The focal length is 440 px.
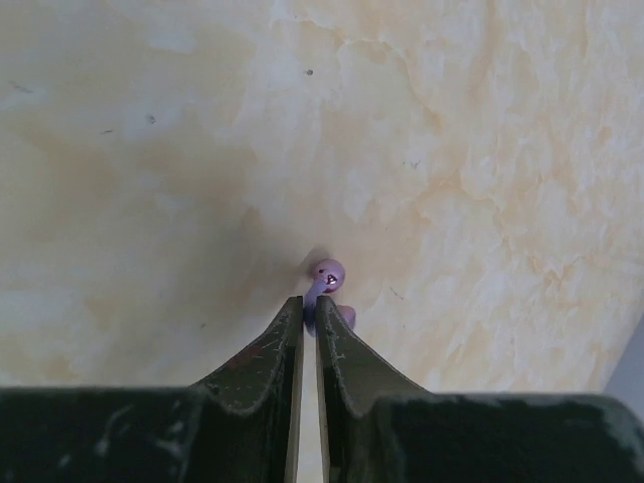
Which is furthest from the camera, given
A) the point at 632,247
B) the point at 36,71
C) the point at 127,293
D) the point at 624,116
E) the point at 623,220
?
the point at 632,247

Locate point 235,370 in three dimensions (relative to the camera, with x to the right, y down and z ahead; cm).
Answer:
(-1.7, 2.5, 8.3)

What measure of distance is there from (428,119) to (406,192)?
32mm

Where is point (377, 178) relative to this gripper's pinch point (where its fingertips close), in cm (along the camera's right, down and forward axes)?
(2.7, -4.7, 2.7)

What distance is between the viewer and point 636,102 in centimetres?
31.9

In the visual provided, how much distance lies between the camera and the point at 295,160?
0.493ft

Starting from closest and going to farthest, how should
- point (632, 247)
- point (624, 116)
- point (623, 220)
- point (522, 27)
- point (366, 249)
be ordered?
point (366, 249)
point (522, 27)
point (624, 116)
point (623, 220)
point (632, 247)

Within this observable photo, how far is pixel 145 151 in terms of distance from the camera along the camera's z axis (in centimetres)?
12.0

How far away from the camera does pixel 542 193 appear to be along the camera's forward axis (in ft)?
0.866

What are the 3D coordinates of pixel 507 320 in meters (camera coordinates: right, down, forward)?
(0.118, 0.050, 0.276)

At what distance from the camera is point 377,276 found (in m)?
0.190

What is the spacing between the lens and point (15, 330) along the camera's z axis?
4.36 inches

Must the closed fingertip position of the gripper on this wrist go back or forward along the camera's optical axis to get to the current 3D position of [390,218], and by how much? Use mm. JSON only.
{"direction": "forward", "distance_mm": 38}

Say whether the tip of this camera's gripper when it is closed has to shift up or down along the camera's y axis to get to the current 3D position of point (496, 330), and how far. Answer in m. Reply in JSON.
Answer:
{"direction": "down", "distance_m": 0.034}

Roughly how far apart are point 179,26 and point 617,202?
1.169 ft

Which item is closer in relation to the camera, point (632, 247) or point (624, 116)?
point (624, 116)

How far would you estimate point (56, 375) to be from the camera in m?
0.119

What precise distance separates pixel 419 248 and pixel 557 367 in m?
0.231

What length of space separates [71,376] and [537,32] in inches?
9.90

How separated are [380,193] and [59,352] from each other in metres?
0.125

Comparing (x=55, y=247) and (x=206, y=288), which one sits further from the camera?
(x=206, y=288)

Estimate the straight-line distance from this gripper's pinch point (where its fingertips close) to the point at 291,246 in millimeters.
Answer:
23

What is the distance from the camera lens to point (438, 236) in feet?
0.689

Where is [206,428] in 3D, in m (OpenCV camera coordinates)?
(-0.009, 0.014, 0.033)

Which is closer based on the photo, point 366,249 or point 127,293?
point 127,293

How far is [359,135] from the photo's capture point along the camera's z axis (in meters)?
0.165

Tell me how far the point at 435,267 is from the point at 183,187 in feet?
0.434
